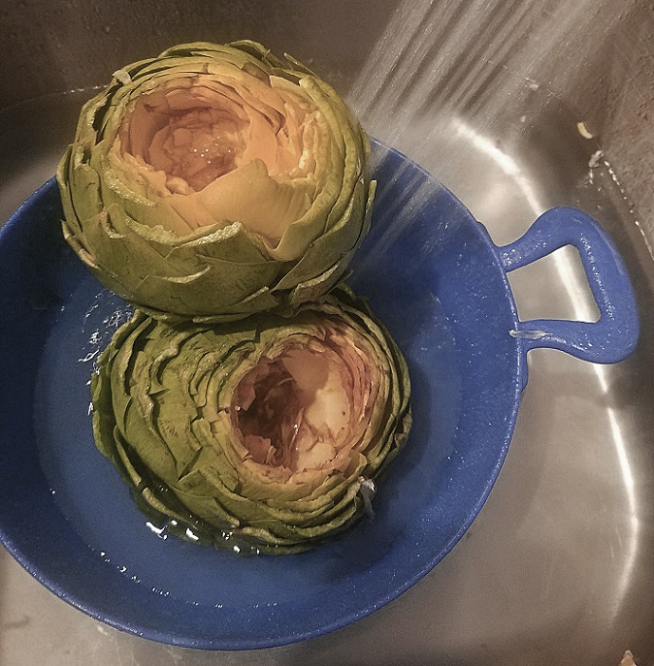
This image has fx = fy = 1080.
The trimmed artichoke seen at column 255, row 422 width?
Around 11.0 centimetres, I'd say.
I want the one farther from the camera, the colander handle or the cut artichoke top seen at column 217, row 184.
I think the colander handle.
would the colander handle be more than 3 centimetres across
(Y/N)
Y
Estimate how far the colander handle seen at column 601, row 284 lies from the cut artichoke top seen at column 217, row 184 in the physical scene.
approx 17.2 centimetres
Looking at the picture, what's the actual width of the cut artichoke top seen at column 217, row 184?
I'd say 9.8 centimetres.
